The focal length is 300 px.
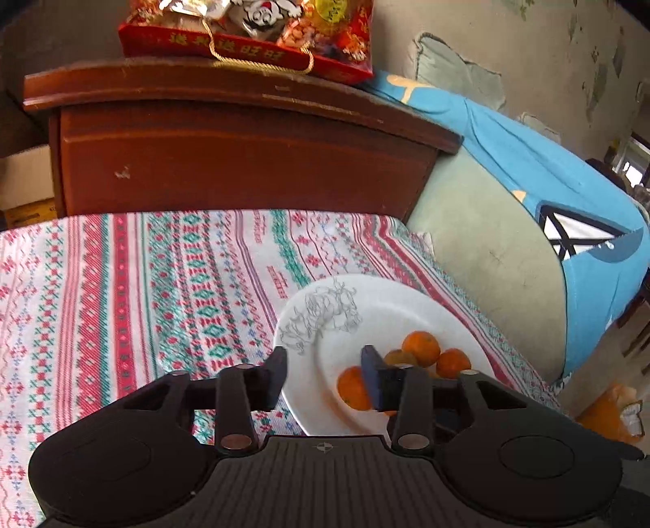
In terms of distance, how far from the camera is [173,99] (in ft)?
0.611

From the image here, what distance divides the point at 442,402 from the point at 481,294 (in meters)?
0.327

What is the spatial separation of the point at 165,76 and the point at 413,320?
0.306 meters

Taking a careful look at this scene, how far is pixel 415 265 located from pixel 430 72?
44.4 cm

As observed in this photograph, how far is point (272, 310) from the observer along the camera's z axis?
24.4cm

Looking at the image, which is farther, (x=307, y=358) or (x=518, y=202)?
(x=518, y=202)

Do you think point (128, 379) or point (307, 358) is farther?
point (307, 358)

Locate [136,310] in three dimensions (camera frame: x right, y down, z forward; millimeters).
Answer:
(-143, 23, 194)

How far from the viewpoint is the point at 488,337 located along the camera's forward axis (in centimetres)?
29.9

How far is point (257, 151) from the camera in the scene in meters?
0.260

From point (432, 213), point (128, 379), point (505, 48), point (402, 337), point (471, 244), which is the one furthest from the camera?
point (505, 48)

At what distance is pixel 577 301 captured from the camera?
251 millimetres

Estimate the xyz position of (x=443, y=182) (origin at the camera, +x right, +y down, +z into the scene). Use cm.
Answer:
(16.8, -14.1, 39.9)

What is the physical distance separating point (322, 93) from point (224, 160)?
4.23 inches

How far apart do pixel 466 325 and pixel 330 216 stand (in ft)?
0.655

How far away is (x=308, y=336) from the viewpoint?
0.741 ft

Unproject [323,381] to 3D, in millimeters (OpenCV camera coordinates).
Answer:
(-3, 71, 204)

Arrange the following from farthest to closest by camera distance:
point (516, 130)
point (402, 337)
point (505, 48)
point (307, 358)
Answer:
point (505, 48) → point (516, 130) → point (402, 337) → point (307, 358)

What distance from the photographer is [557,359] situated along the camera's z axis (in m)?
0.277

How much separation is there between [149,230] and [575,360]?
1.593ft

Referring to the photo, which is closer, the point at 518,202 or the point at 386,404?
the point at 386,404

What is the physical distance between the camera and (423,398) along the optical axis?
3.15 inches

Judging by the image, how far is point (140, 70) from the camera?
14.8 cm
